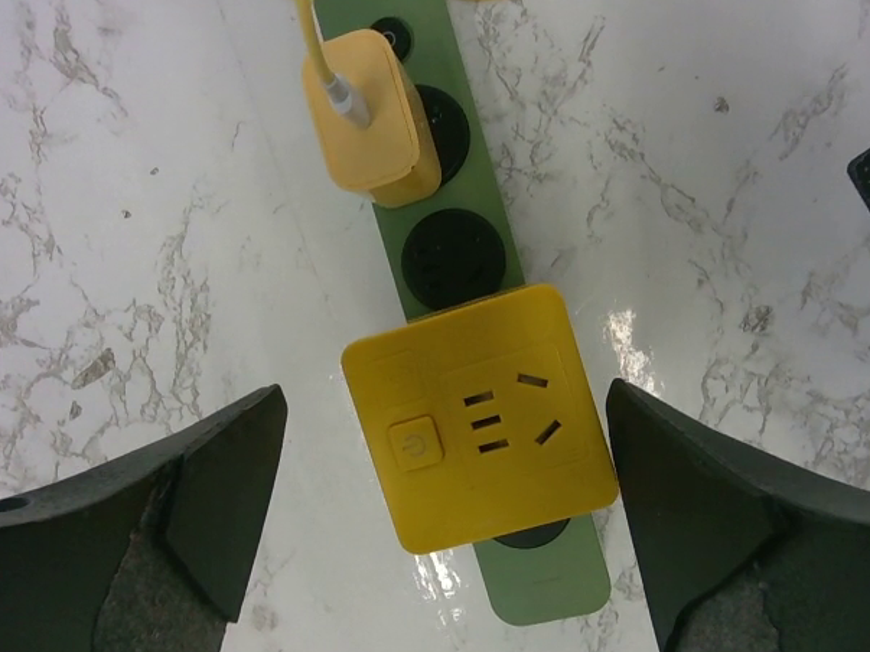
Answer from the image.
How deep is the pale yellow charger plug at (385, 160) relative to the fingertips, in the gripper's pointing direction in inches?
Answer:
2.2 inches
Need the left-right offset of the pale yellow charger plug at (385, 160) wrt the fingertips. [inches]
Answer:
Left 0.6 inches
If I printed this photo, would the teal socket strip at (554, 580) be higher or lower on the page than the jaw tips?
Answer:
Lower
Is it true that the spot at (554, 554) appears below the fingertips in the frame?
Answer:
Yes
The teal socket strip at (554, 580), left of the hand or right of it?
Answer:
Right
